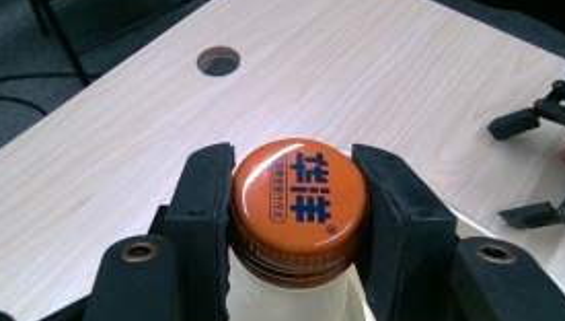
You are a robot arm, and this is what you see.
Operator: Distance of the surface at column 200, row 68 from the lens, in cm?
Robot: Roughly 50.1 centimetres from the viewpoint.
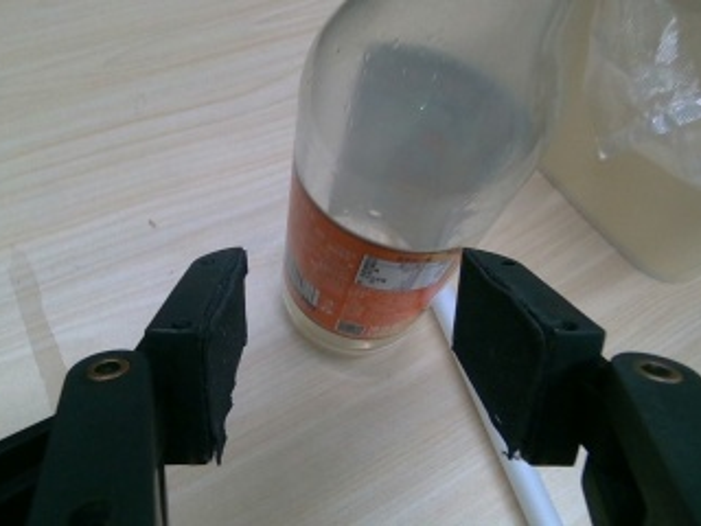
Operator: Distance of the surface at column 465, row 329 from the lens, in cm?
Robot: Roughly 10.2 centimetres from the viewpoint.
